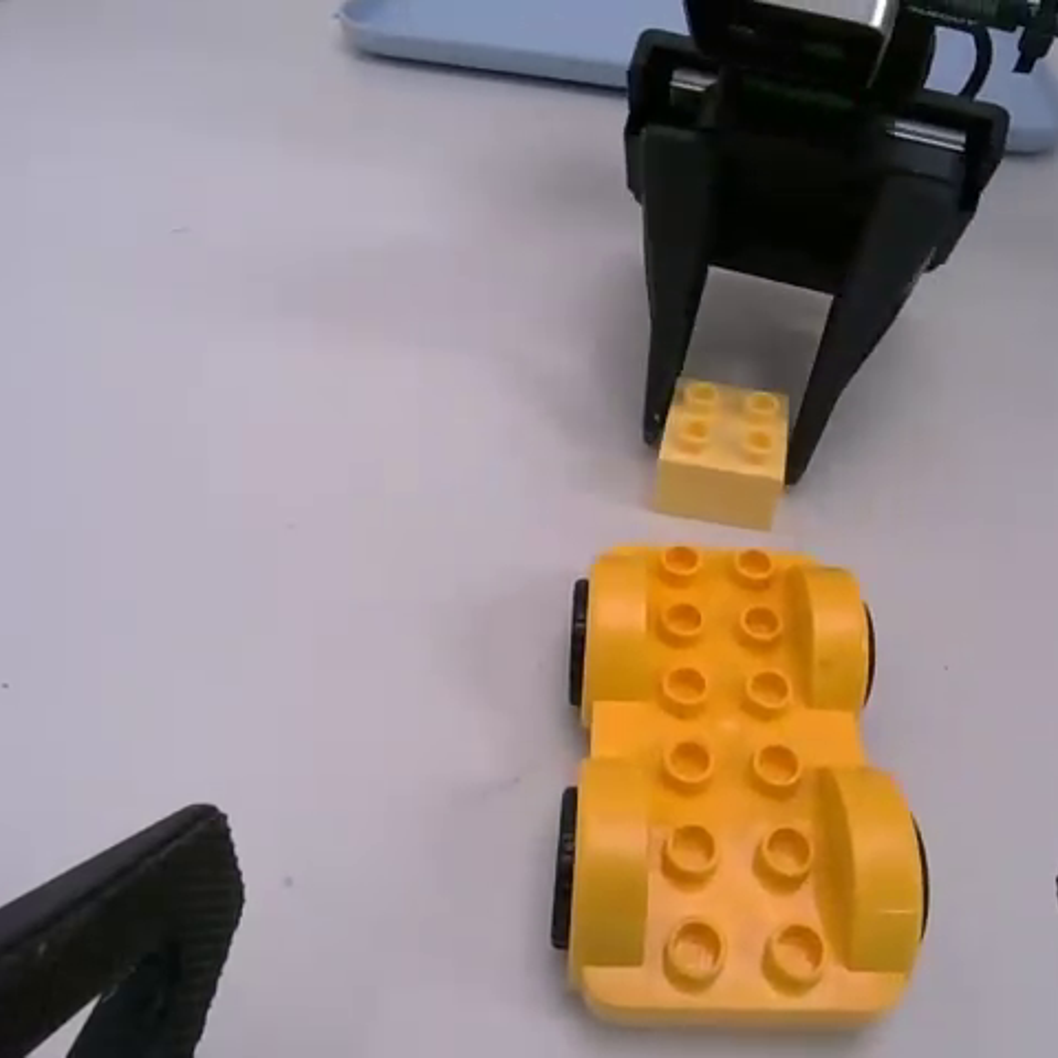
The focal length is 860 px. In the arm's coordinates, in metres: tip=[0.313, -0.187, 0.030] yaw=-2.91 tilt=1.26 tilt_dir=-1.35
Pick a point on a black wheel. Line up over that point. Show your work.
Black wheel: at (569, 794)
Going straight down, the gripper lands at: (642, 1010)
Error right in the picture ≈ -0.013 m
Error up in the picture ≈ 0.032 m
Picture right, in the arm's axes = (cos(yaw), sin(yaw)) = (cos(-2.91), sin(-2.91)) = (-0.973, -0.230)
Picture up, in the arm's axes = (-sin(yaw), cos(yaw)) = (0.230, -0.973)
Move = error right · picture right + error up · picture up = -0.013 · (-0.973, -0.230) + 0.032 · (0.230, -0.973) = (0.020, -0.028) m
Target = tip + move = (0.313, -0.187) + (0.020, -0.028) = (0.333, -0.215) m
Distance to move = √(0.020² + (-0.028)²) = 0.034 m
Lined up to begin with (within 0.02 m)? 0.034 ≥ 0.02, so no
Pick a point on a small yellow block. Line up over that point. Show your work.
Small yellow block: at (721, 468)
Going straight down, the gripper lands at: (642, 1010)
Error right in the picture ≈ 0.019 m
Error up in the picture ≈ 0.123 m
Picture right, in the arm's axes = (cos(yaw), sin(yaw)) = (cos(-2.91), sin(-2.91)) = (-0.973, -0.230)
Picture up, in the arm's axes = (-sin(yaw), cos(yaw)) = (0.230, -0.973)
Move = error right · picture right + error up · picture up = 0.019 · (-0.973, -0.230) + 0.123 · (0.230, -0.973) = (0.010, -0.124) m
Target = tip + move = (0.313, -0.187) + (0.010, -0.124) = (0.323, -0.311) m
Distance to move = √(0.010² + (-0.124)²) = 0.124 m
Lined up to begin with (within 0.02 m)? 0.124 ≥ 0.02, so no
